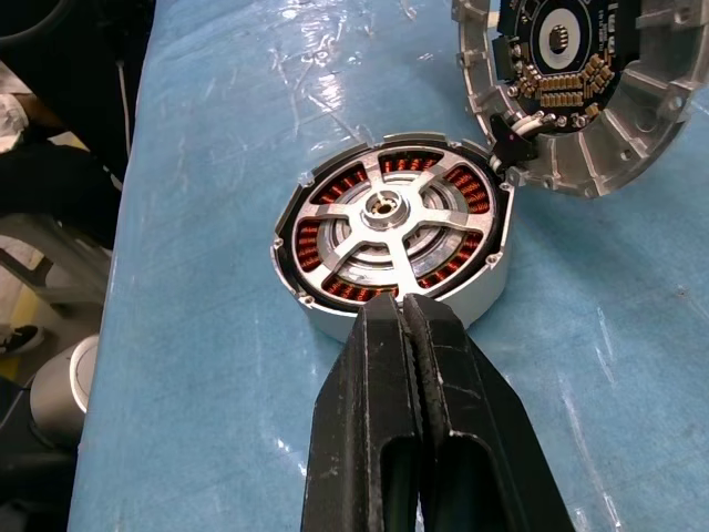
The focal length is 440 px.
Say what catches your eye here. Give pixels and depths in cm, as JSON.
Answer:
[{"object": "spoked rotor", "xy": [390, 212], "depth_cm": 15.5}]

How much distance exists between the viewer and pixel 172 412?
18.0cm

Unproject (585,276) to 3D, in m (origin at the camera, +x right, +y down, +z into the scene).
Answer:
(0.087, 0.004, 0.163)

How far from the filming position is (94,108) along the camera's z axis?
2.868ft

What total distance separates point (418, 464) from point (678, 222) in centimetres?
16.2

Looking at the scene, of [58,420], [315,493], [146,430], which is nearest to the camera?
[315,493]

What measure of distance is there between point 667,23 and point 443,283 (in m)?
0.084

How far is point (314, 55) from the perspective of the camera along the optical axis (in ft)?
1.116

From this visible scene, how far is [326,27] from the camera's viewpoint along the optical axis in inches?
14.35

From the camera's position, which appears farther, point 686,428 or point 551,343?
point 551,343

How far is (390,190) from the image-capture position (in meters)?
0.165

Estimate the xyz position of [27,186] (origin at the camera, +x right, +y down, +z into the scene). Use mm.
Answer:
(-678, -168, 908)

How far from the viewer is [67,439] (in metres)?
0.300

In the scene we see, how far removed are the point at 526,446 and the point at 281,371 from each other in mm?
128

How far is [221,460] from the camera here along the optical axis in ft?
0.529

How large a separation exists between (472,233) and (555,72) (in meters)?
0.055

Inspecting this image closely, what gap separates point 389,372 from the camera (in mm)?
68

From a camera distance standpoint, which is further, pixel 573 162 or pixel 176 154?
pixel 176 154
